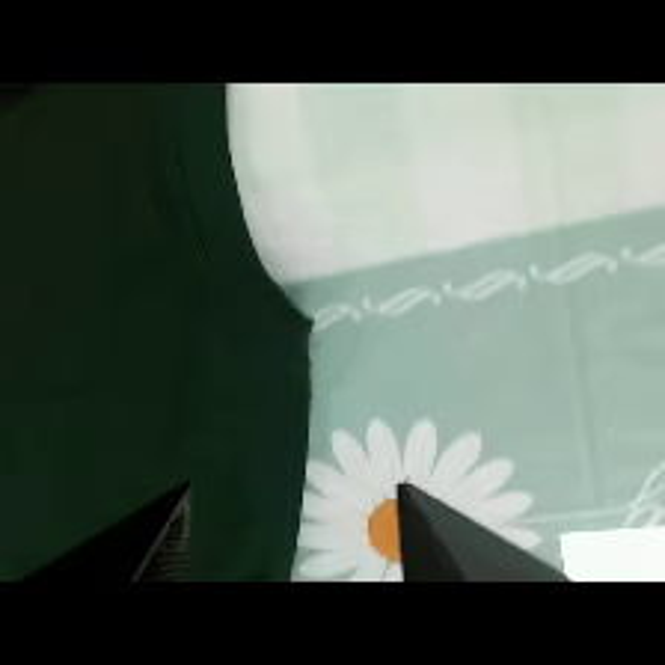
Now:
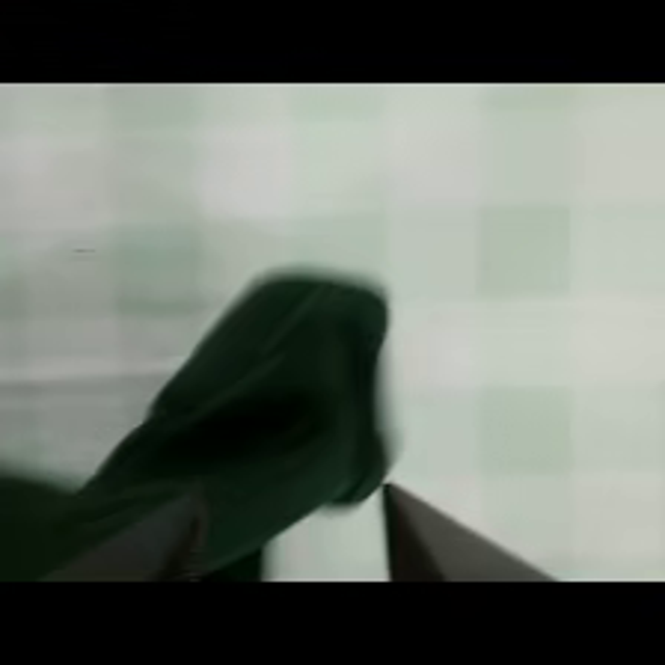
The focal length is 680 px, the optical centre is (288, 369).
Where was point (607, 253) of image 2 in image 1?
out of view
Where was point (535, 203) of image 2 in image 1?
out of view
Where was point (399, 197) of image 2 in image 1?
out of view
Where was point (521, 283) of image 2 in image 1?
out of view
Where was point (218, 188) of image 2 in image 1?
out of view
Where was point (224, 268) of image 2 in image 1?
out of view
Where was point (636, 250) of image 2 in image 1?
out of view
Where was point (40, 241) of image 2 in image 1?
out of view
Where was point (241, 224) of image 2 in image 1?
out of view
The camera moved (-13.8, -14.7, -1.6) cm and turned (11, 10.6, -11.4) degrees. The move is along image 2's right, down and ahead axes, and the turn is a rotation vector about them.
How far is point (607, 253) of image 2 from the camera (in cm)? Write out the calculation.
Same point in image 1: out of view, so can't triangulate
Depth by eye ≈ 32.3 cm
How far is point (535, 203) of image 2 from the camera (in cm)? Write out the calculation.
Same point in image 1: out of view, so can't triangulate
Depth by eye ≈ 32.2 cm
